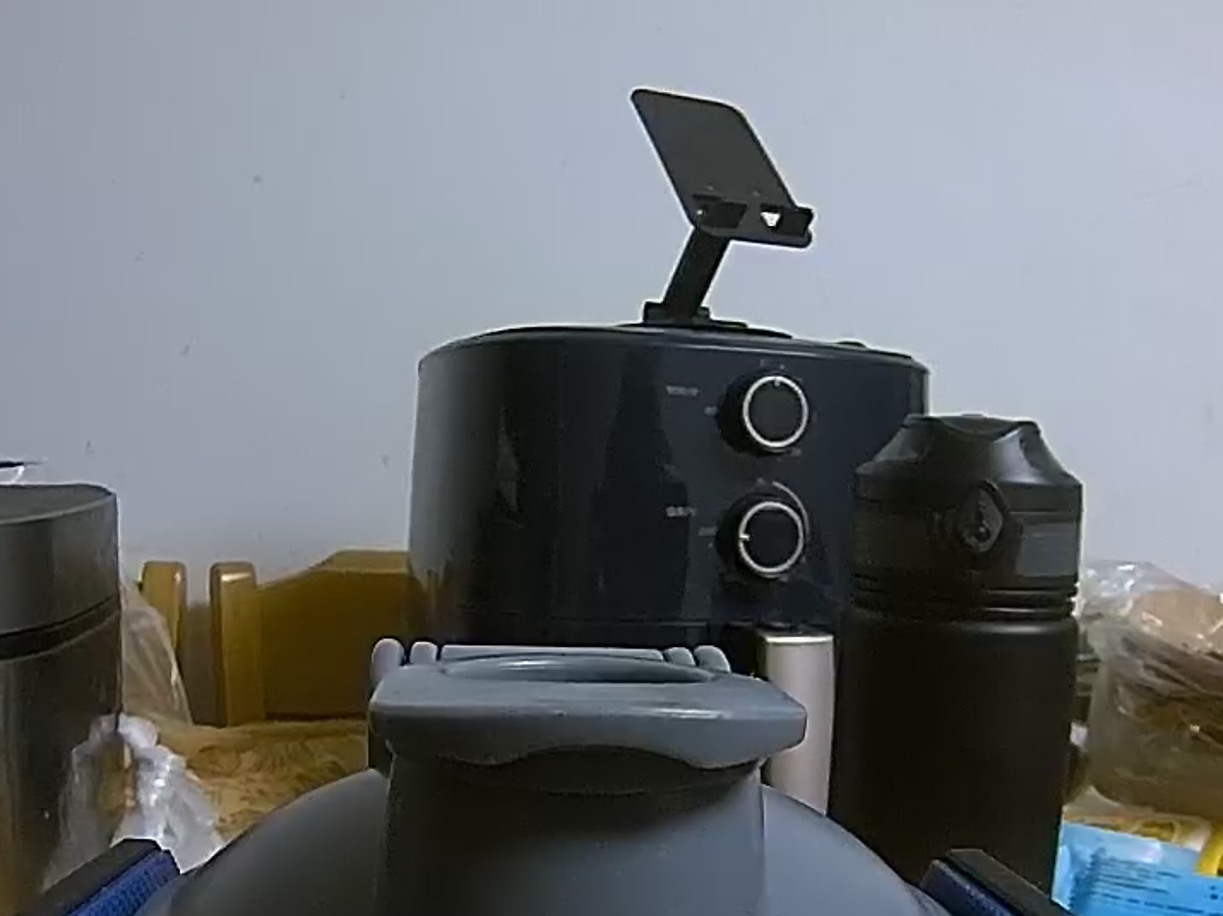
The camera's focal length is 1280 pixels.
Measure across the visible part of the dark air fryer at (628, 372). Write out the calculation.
Real span ≈ 25.3 cm
Edges: (426, 356), (923, 396)
Span in the image = √((923 - 426)² + (396 - 356)²) = 499 px
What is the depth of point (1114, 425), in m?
1.156
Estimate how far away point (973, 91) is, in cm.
108.6
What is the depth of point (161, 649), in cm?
72.9
